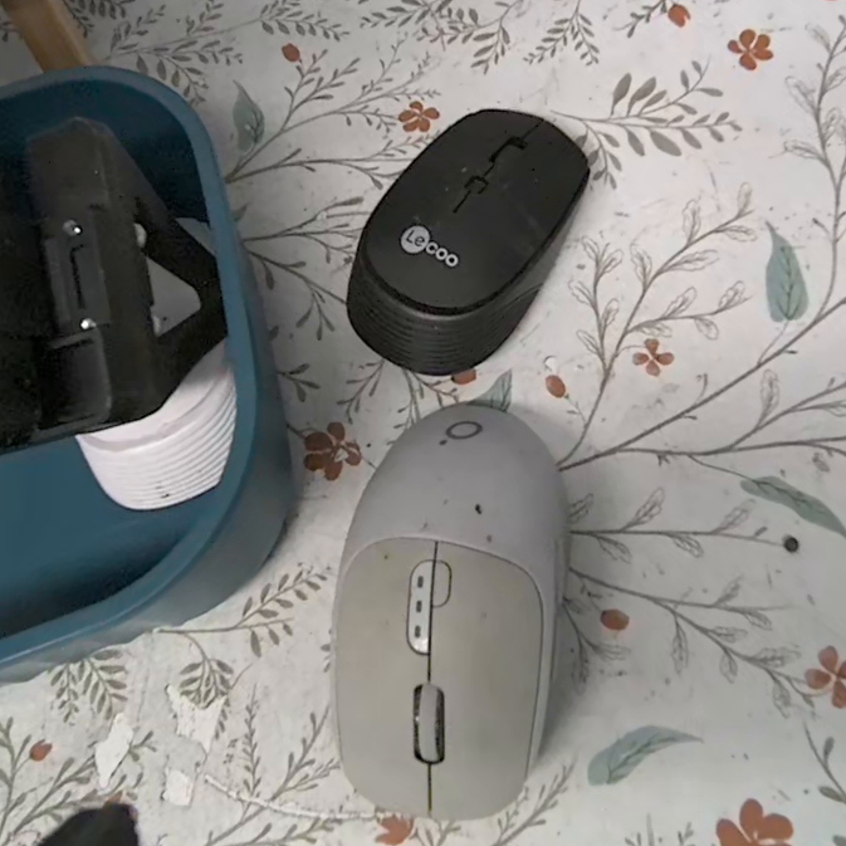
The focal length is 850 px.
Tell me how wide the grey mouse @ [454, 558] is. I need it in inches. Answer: approximately 2.4 in
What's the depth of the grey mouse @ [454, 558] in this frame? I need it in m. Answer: approximately 0.222 m
